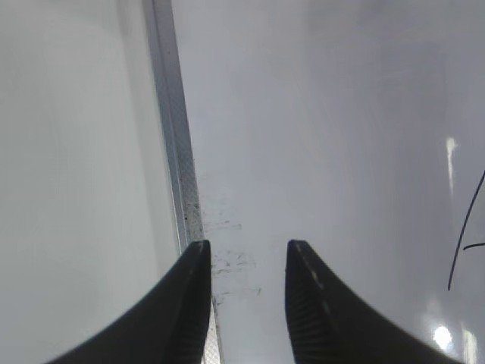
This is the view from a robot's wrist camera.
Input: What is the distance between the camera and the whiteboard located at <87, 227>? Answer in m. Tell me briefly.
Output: It's about 0.239m away.
